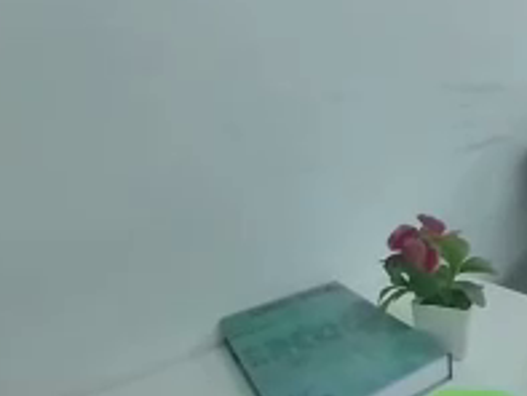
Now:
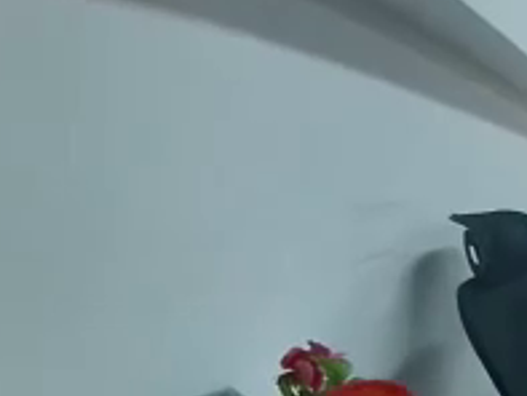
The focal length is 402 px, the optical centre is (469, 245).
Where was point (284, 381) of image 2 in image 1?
[392, 264]
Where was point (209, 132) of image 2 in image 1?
[294, 2]
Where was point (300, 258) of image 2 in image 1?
[404, 142]
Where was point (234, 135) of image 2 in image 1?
[321, 5]
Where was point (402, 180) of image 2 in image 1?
[509, 60]
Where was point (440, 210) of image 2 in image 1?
out of view
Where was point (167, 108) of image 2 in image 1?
out of view
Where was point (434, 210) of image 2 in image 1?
out of view
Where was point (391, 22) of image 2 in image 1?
out of view
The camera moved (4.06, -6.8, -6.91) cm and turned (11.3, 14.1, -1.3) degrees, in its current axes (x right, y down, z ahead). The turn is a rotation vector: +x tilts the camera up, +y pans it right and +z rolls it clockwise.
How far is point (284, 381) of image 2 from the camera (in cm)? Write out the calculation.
In image 1: (392, 264)
Lens distortion: too large to triangulate
Depth: about 44.9 cm
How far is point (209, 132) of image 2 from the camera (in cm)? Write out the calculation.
In image 1: (294, 2)
Lens distortion: too large to triangulate
Depth: about 49.3 cm
